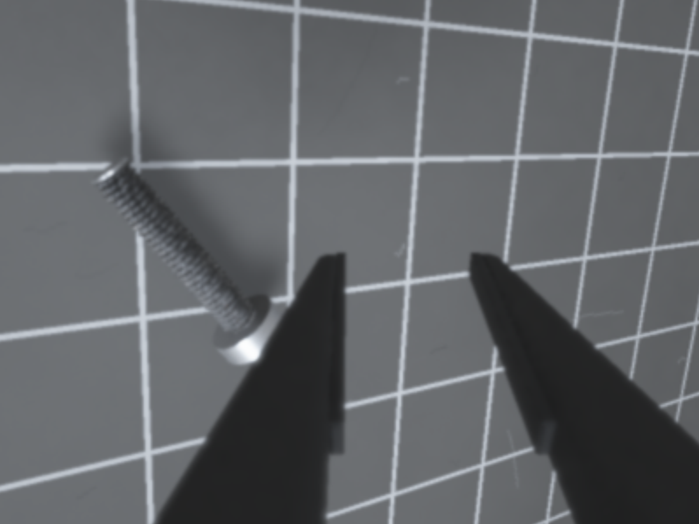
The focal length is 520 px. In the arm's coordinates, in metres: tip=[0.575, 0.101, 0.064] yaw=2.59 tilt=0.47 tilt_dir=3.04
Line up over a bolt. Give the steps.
Bolt: at (191, 263)
Where the gripper would land: (323, 211)
Offset right in the picture ≈ -0.032 m
Offset up in the picture ≈ -0.005 m
Picture right, in the arm's axes = (cos(yaw), sin(yaw)) = (cos(2.59), sin(2.59)) = (-0.852, 0.524)
Picture up, in the arm's axes = (-sin(yaw), cos(yaw)) = (-0.524, -0.852)
Move = offset right × picture right + offset up × picture up = -0.032 × (-0.852, 0.524) + (-0.005) × (-0.524, -0.852) = (0.030, -0.013) m
Goal = tip + move = (0.575, 0.101) + (0.030, -0.013) = (0.605, 0.088) m
Distance to move = √(0.030² + (-0.013)²) = 0.033 m
Lined up before the move (within 0.02 m)? 0.033 ≥ 0.02, so no
